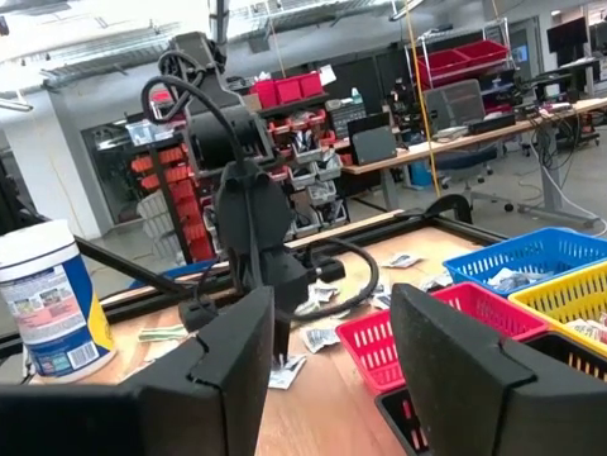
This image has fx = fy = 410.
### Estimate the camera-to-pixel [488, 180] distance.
Relative to the camera, pixel [488, 180] sits at a depth of 13.7 ft.

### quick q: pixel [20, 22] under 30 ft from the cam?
yes

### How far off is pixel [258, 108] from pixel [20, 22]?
The distance of pixel [20, 22] from pixel [258, 108] is about 9.7 ft.

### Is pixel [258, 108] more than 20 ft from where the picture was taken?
no

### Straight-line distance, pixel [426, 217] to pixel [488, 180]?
The straight-line distance between pixel [426, 217] and pixel [488, 180] is 12.3 ft.

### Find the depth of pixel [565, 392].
The distance between the lens and pixel [565, 392] is 0.2 ft.

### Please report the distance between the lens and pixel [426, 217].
Seen from the camera, pixel [426, 217] lies at a depth of 2.7 ft.

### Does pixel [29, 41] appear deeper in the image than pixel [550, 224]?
yes

